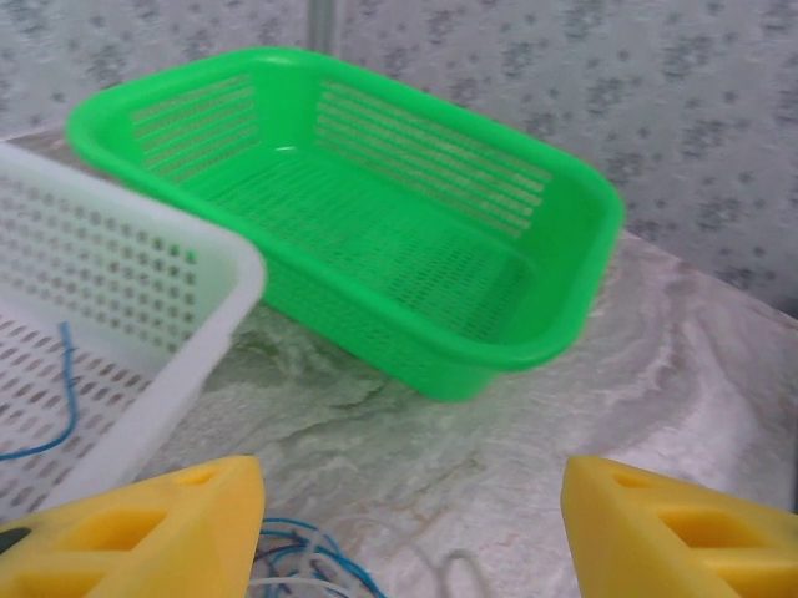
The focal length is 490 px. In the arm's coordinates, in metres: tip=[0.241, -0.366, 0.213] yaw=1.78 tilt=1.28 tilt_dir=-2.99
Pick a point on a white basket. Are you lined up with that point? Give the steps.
White basket: pixel (151, 299)
Spot straight below the gripper: below the picture
Gap right in the picture ≈ -0.133 m
Gap up in the picture ≈ 0.167 m
Picture right, in the arm's axes = (cos(yaw), sin(yaw)) = (cos(1.78), sin(1.78)) = (-0.208, 0.978)
Picture up, in the arm's axes = (-sin(yaw), cos(yaw)) = (-0.978, -0.208)
Move = gap right · picture right + gap up · picture up = -0.133 · (-0.208, 0.978) + 0.167 · (-0.978, -0.208) = (-0.136, -0.165) m
Target = tip + move = (0.241, -0.366) + (-0.136, -0.165) = (0.105, -0.531) m
Distance to move = √((-0.136)² + (-0.165)²) = 0.214 m
Lined up (within 0.02 m)? 0.214 ≥ 0.02, so no
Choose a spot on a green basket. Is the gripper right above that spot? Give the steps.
Green basket: pixel (374, 212)
Spot straight below the gripper: below the picture
Gap right in the picture ≈ -0.004 m
Gap up in the picture ≈ 0.359 m
Picture right, in the arm's axes = (cos(yaw), sin(yaw)) = (cos(1.78), sin(1.78)) = (-0.208, 0.978)
Picture up, in the arm's axes = (-sin(yaw), cos(yaw)) = (-0.978, -0.208)
Move = gap right · picture right + gap up · picture up = -0.004 · (-0.208, 0.978) + 0.359 · (-0.978, -0.208) = (-0.350, -0.079) m
Target = tip + move = (0.241, -0.366) + (-0.350, -0.079) = (-0.109, -0.445) m
Distance to move = √((-0.350)² + (-0.079)²) = 0.359 m
Lined up (within 0.02 m)? 0.359 ≥ 0.02, so no
